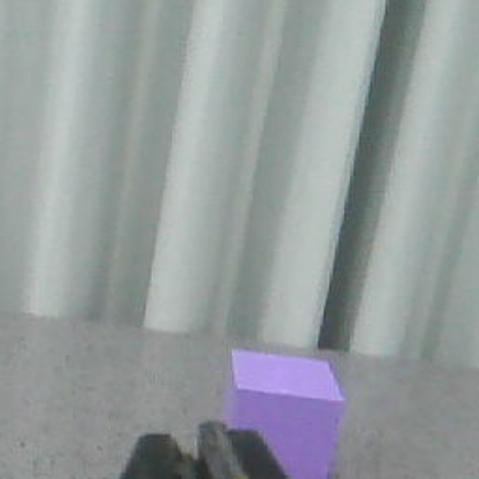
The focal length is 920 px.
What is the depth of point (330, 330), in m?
0.789
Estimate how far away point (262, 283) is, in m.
0.771
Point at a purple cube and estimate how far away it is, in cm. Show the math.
Location: (287, 399)
Edges: (225, 412), (338, 430)
Apparent size = √((338 − 225)² + (430 − 412)²) = 114 px
Physical size ≈ 6.3 cm
Depth = focal length × physical size / apparent size = 920 × 6.3 / 114 = 50.8 cm
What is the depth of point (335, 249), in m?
0.750
